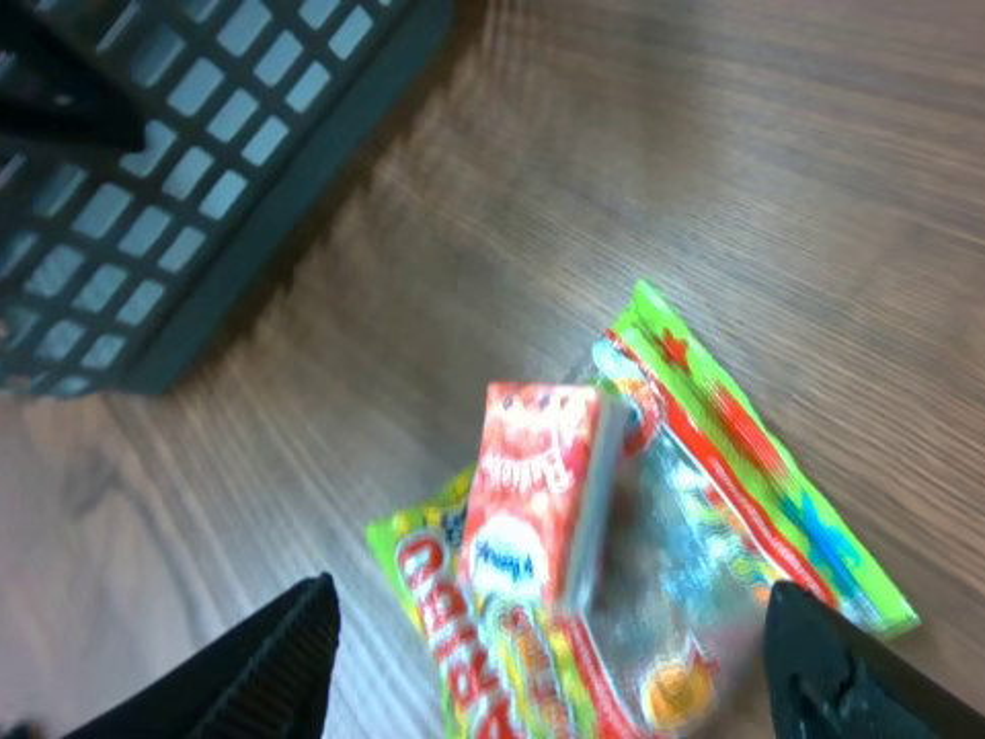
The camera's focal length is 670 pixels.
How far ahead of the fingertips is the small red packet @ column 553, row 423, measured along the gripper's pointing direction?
around 12.2 centimeters
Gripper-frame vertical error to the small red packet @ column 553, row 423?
down by 3.8 centimeters
